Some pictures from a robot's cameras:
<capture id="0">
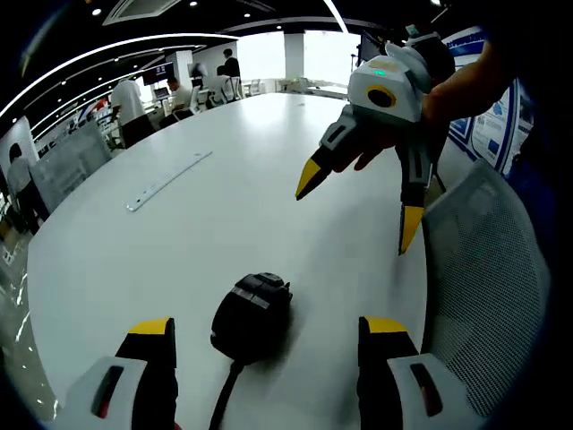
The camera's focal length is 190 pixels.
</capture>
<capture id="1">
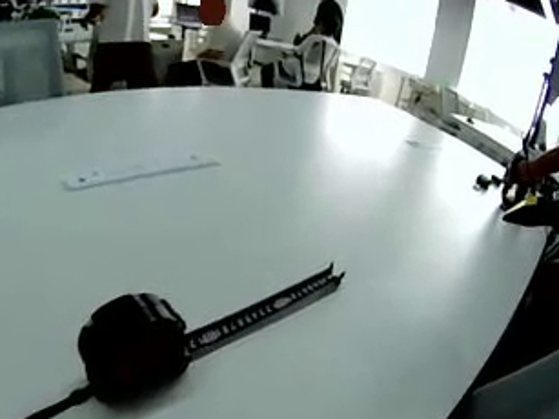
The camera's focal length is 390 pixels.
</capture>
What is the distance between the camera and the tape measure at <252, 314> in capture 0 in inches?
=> 5.2
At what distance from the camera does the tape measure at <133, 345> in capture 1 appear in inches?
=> 10.0
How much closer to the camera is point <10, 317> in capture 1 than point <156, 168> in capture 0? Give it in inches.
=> 6.8
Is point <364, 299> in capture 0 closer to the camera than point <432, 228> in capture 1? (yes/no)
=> yes
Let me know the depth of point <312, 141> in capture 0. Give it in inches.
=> 22.5
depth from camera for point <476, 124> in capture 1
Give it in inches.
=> 131.4
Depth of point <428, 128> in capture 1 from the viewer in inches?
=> 69.4
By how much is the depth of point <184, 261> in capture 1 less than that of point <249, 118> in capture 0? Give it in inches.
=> 13.1
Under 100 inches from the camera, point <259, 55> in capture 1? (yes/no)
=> no
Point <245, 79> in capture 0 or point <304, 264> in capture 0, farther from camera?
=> point <245, 79> in capture 0
